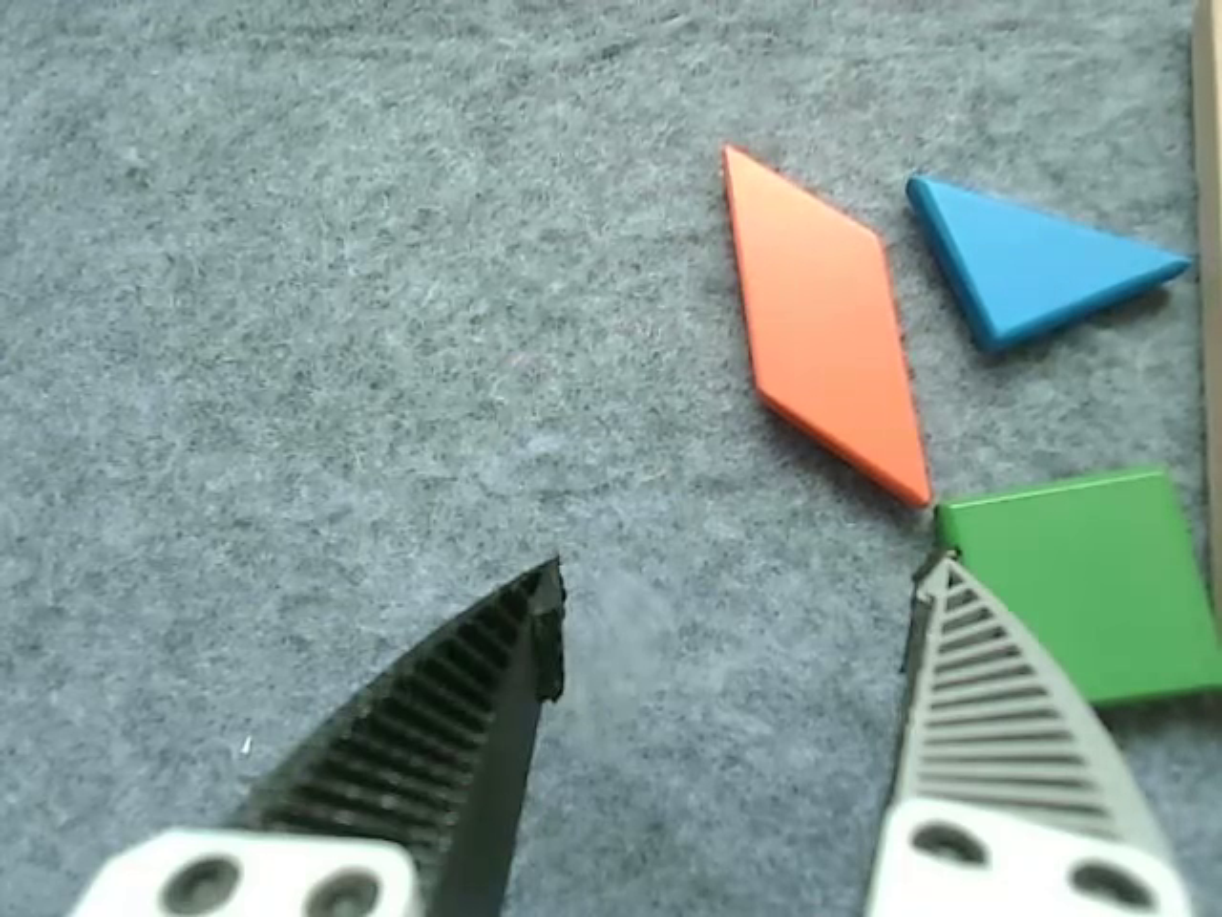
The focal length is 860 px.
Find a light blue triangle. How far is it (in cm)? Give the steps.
Position in the image: (1032, 258)
Opposite edges: (1011, 346), (1052, 215)
Apparent span = √((1052 - 1011)² + (346 - 215)²) = 137 px
Real span ≈ 2.4 cm
Distance from the camera = focal length × real span / apparent span = 860 × 2.4 / 137 = 15.1 cm
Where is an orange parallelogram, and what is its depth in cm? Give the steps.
Position in the image: (825, 323)
Opposite edges: (749, 340), (897, 312)
Apparent span = √((897 - 749)² + (340 - 312)²) = 151 px
Real span ≈ 2.5 cm
Distance from the camera = focal length × real span / apparent span = 860 × 2.5 / 151 = 14.2 cm
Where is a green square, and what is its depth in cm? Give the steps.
Position in the image: (1089, 575)
Opposite edges: (1059, 481), (1100, 703)
Apparent span = √((1100 - 1059)² + (703 - 481)²) = 226 px
Real span ≈ 3.4 cm
Distance from the camera = focal length × real span / apparent span = 860 × 3.4 / 226 = 12.9 cm
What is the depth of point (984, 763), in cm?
8.3
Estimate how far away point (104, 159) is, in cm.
19.7
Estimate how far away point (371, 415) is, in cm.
17.1
